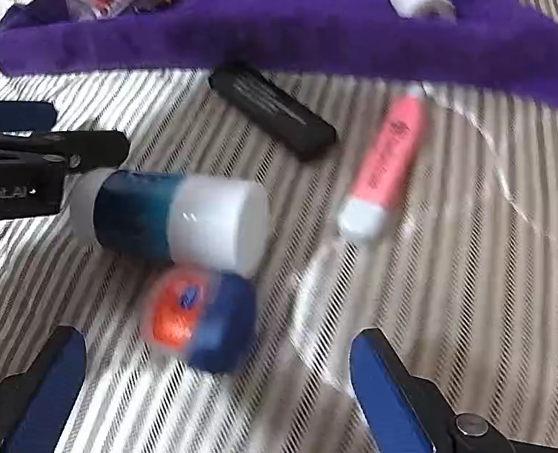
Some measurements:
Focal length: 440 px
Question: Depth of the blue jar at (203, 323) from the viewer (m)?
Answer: About 0.137 m

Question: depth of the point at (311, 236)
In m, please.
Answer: About 0.177 m

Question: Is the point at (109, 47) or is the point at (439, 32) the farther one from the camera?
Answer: The point at (109, 47)

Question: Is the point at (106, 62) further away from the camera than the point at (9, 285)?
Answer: Yes

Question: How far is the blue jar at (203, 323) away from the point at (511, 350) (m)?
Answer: About 0.108 m

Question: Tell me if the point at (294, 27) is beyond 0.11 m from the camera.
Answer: Yes

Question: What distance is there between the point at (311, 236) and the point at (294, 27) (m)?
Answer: About 0.104 m

